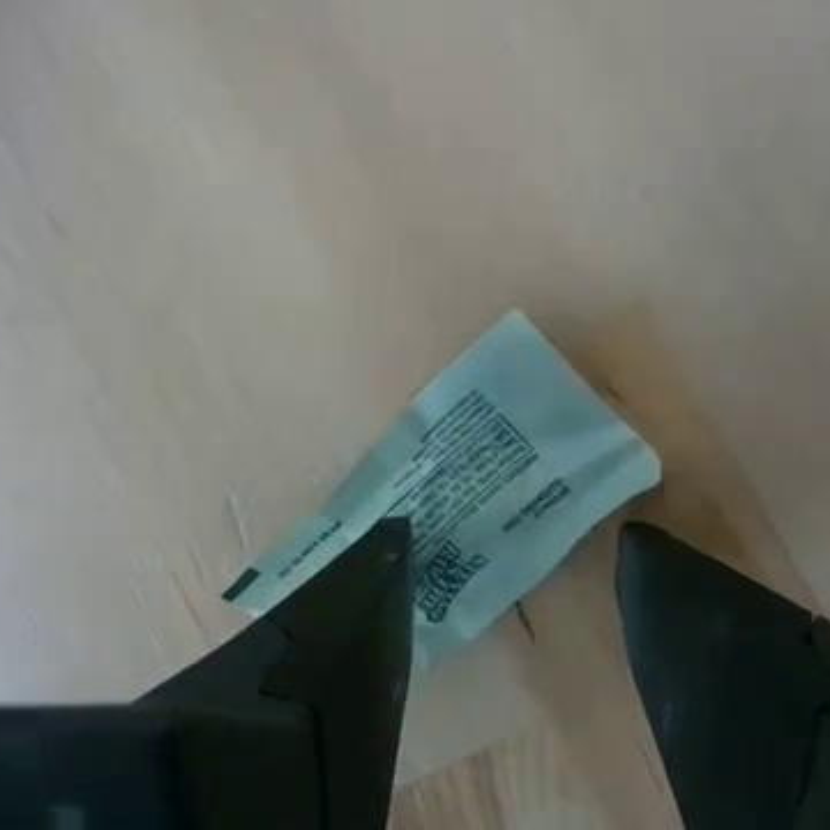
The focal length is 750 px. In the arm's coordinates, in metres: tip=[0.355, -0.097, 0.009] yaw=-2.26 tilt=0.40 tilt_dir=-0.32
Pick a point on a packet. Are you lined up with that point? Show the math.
Packet: at (455, 489)
Where the gripper would land: (517, 552)
Error right in the image ≈ -0.010 m
Error up in the image ≈ 0.009 m
Image right, in the arm's axes = (cos(yaw), sin(yaw)) = (cos(-2.26), sin(-2.26)) = (-0.636, -0.772)
Image up, in the arm's axes = (-sin(yaw), cos(yaw)) = (0.772, -0.636)
Move = error right × image right + error up × image up = -0.010 × (-0.636, -0.772) + 0.009 × (0.772, -0.636) = (0.013, 0.002) m
Target = tip + move = (0.355, -0.097) + (0.013, 0.002) = (0.368, -0.095) m
Length of the move = √(0.013² + 0.002²) = 0.013 m
Lined up (within 0.02 m)? 0.013 < 0.02, so yes
